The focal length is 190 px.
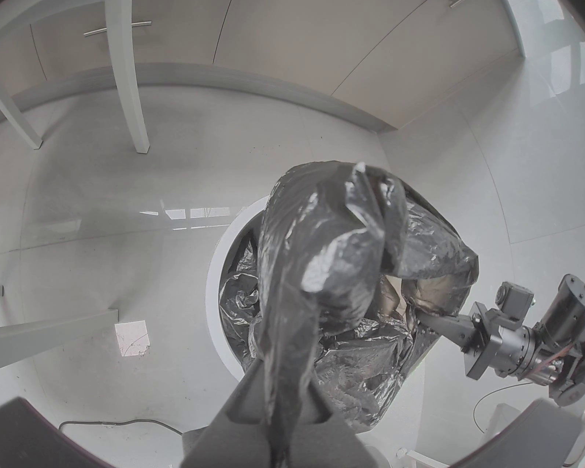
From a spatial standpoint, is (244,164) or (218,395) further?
(244,164)

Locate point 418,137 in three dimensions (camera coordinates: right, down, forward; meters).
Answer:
(0.544, -0.420, 0.698)

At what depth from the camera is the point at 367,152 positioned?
77.6cm

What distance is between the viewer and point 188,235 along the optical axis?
359 millimetres

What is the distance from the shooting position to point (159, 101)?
0.40 m

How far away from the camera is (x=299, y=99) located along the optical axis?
2.028ft

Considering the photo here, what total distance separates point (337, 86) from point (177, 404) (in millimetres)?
943

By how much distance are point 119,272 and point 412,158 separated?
105.6 cm

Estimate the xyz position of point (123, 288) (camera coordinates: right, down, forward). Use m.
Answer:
(-0.320, 0.097, 0.268)

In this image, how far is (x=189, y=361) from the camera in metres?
0.29

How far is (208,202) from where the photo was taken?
1.315 feet

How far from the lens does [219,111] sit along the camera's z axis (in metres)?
0.48

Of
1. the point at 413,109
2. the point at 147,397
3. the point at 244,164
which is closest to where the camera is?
the point at 147,397

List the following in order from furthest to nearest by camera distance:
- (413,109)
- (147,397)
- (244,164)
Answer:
(413,109), (244,164), (147,397)

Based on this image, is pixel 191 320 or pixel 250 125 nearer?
pixel 191 320

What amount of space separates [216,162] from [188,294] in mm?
314

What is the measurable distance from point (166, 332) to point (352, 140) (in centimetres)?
88.6

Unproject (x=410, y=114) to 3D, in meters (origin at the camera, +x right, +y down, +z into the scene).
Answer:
(0.500, -0.510, 0.668)

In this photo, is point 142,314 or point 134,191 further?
point 134,191

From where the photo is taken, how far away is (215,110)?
473mm

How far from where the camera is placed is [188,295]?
327 mm

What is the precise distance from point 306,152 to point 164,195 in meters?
0.43

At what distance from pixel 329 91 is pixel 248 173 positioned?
0.40 meters
